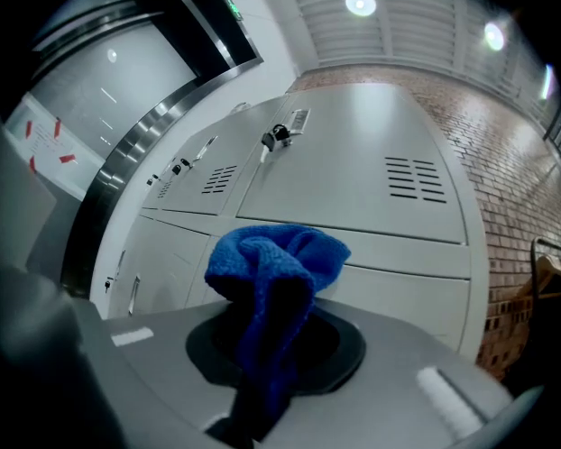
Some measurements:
**Depth of pixel <241, 117> from the viewer?**
Its depth is about 366 millimetres.

**From this vantage point, how far off is pixel <243, 196>?**
182 millimetres or so.

**Where along the depth axis is pixel <165, 179>, counting from the camera?**
Approximately 406 millimetres.

**From where the camera stands, is pixel <334, 157> or pixel <203, 185> closer?**
Pixel <334, 157> is the nearer one.

**How far into the scene is pixel <288, 120>, counting from the camera?**
241 millimetres, roughly.

